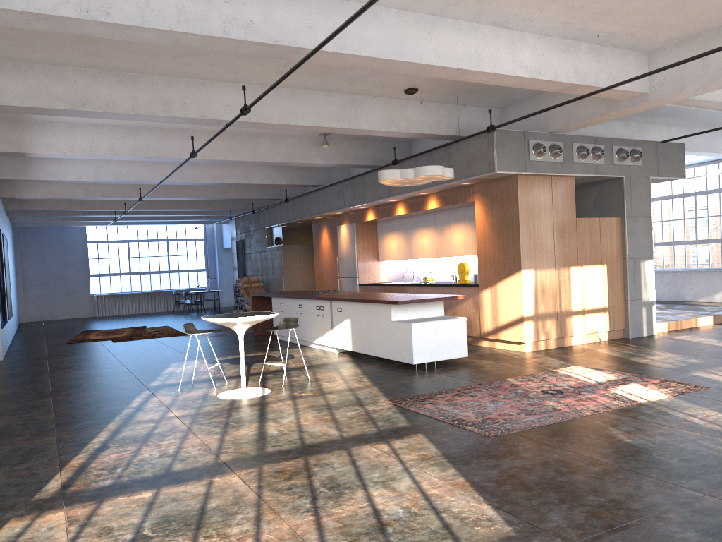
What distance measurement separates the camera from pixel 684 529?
3.24 m

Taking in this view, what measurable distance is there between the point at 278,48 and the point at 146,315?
66.8 ft

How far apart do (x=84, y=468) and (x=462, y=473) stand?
115 inches

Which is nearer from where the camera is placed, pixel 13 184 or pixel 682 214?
pixel 13 184

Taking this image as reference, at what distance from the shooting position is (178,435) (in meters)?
5.70

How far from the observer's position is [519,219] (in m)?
9.44

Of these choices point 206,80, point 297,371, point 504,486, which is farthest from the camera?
point 297,371

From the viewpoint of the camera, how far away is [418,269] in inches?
532

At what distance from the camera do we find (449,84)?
29.2ft

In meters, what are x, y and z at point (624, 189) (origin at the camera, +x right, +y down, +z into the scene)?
(3.95, -1.59, 10.42)

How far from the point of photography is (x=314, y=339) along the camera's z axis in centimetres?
1128

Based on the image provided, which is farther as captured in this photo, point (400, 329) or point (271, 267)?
point (271, 267)

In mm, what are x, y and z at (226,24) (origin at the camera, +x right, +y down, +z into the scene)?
(-1383, -2231, 5356)

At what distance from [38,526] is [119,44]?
507cm

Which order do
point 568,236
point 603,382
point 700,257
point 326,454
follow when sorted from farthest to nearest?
point 700,257 → point 568,236 → point 603,382 → point 326,454

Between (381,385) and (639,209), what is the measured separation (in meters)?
5.89

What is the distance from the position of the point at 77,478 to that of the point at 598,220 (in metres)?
8.45

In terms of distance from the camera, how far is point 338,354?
10.4 m

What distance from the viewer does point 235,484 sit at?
4.29m

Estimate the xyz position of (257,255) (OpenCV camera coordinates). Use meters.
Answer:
(-4.02, -0.89, 19.21)

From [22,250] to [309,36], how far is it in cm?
2199

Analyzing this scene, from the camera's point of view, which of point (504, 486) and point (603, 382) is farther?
point (603, 382)

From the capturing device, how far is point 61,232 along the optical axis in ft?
79.0
